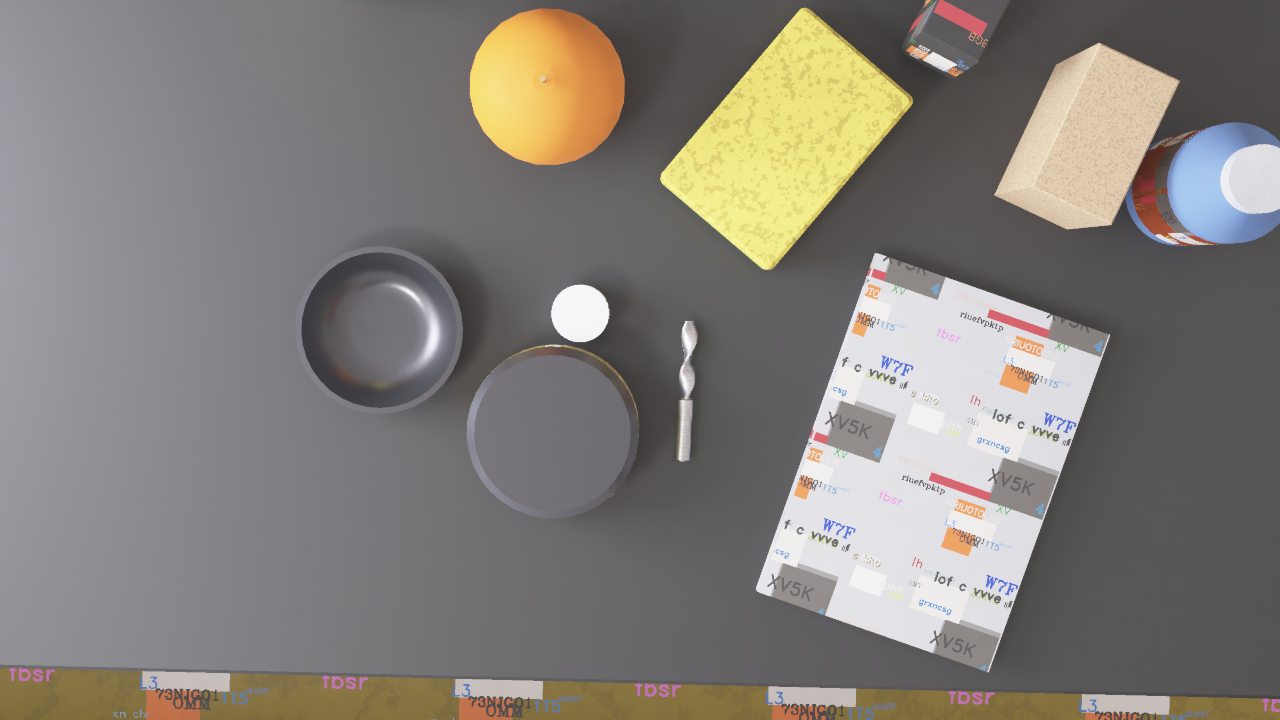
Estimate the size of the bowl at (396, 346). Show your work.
True size ≈ 8.3 cm
Edges: (320, 270), (438, 388)
Size in pixels = sqrt((438 - 320)^2 + (388 - 270)^2) = 167 px
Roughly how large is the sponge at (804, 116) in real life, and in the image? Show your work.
True size ≈ 11.1 cm
Edges: (712, 226), (859, 52)
Size in pixels = sqrt((859 - 712)^2 + (226 - 52)^2) = 228 px
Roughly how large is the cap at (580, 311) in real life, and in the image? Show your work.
True size ≈ 2.8 cm
Edges: (580, 285), (580, 341)
Size in pixels = 341 - 285 = 56 px
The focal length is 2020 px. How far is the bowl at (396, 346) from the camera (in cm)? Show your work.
Depth = focal length * true size / size in pixels = 2020 * 8.3 / 167 = 100.4 cm
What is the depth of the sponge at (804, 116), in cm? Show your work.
Depth = focal length * true size / size in pixels = 2020 * 11.1 / 228 = 98.3 cm
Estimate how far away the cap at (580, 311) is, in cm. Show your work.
Depth = focal length * true size / size in pixels = 2020 * 2.8 / 56 = 101.0 cm
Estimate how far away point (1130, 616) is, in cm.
103.0
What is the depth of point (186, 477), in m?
1.029
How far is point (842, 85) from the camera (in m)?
0.990
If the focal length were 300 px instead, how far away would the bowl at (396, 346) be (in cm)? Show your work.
Depth = focal length * true size / size in pixels = 300 * 8.3 / 167 = 14.9 cm
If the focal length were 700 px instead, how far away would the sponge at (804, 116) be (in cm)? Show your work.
Depth = focal length * true size / size in pixels = 700 * 11.1 / 228 = 34.1 cm
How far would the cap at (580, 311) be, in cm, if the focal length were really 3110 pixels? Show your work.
Depth = focal length * true size / size in pixels = 3110 * 2.8 / 56 = 155.5 cm
